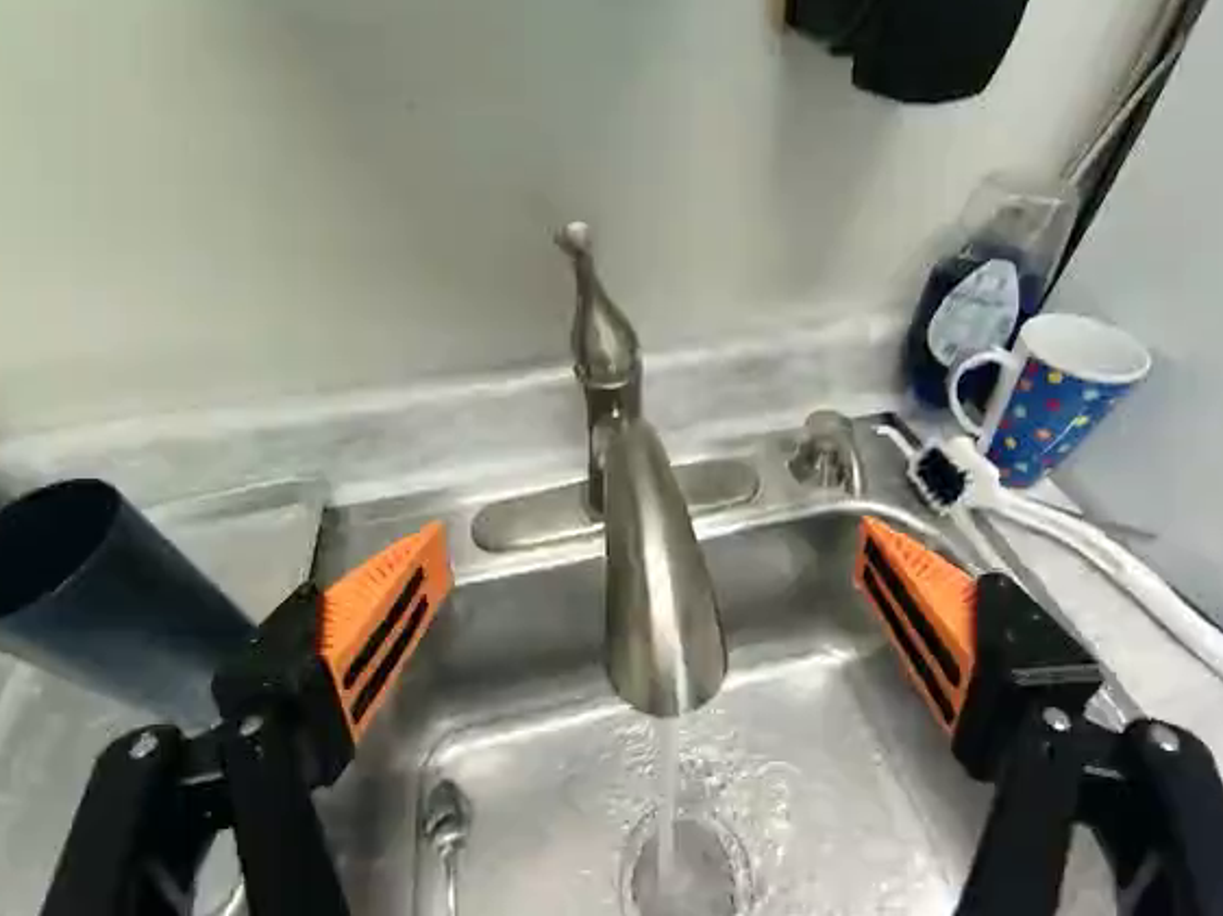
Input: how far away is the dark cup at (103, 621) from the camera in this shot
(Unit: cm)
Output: 25.7 centimeters
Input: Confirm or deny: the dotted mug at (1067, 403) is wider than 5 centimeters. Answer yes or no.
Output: yes
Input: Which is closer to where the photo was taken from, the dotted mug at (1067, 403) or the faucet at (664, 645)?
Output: the faucet
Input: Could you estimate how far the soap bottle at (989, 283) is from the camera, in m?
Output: 0.436 meters
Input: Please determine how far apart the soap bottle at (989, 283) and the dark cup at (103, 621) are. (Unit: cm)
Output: 63.1 centimeters
